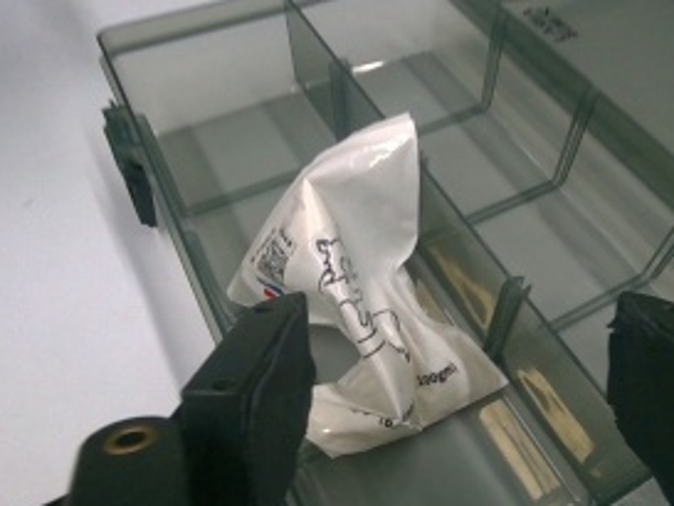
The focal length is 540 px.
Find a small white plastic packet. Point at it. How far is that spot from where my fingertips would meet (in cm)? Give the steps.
Where the fingertips would meet: at (456, 337), depth ≈ 11.2 cm
Small white plastic packet: at (332, 245), depth ≈ 13.0 cm
Ahead = object depth - fingertip depth = 13.0 - 11.2 = 1.8 cm
Right of the fingertips ≈ -2.9 cm
Down from the fingertips ≈ -2.1 cm
Straight-line distance = √(ahead² + right² + down²) = √(1.8² + (-2.9)² + (-2.1)²) = 4.0 cm
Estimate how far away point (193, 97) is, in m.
0.202
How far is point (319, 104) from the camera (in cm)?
20.6
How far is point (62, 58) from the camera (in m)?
0.233
